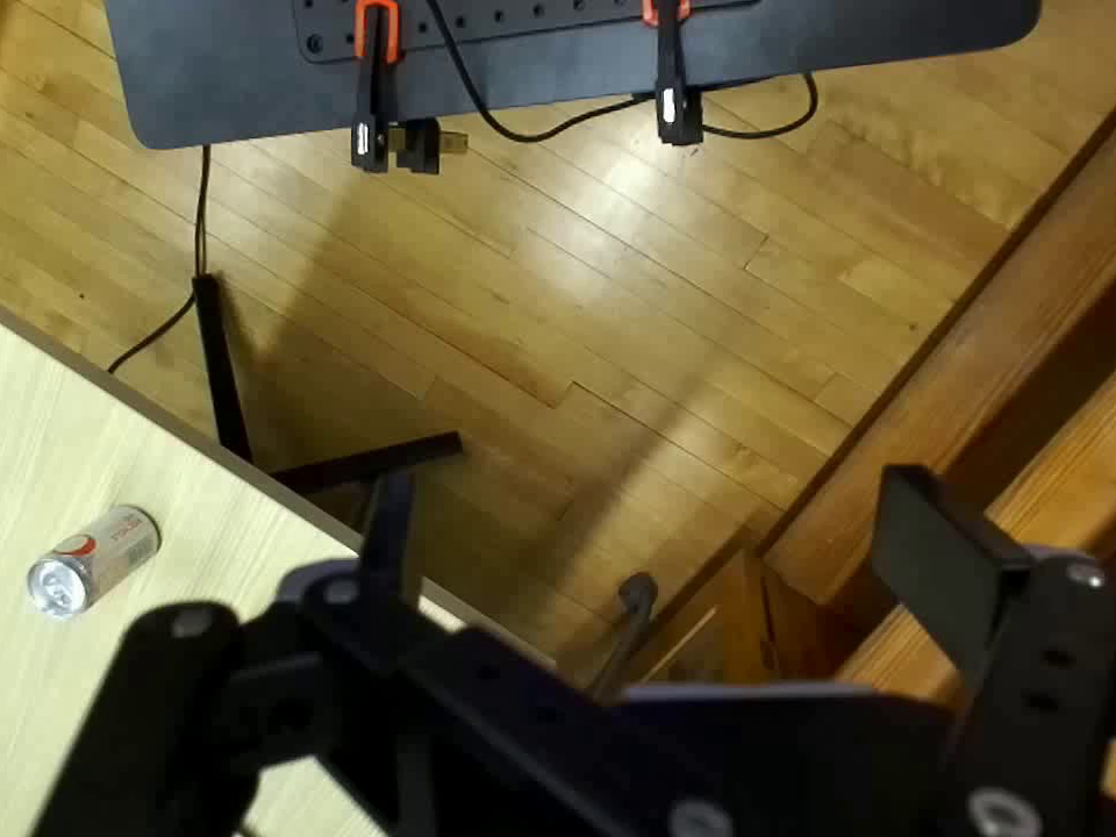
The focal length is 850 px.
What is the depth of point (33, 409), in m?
0.737
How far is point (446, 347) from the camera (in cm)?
132.7
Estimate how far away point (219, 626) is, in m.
0.109
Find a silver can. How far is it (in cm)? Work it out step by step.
Position in the image: (91, 562)
Edges: (73, 535), (112, 587)
Apparent size = √((112 − 73)² + (587 − 535)²) = 65 px
Real size ≈ 5.1 cm
Depth = focal length × real size ÷ apparent size = 850 × 5.1 ÷ 65 = 66.7 cm
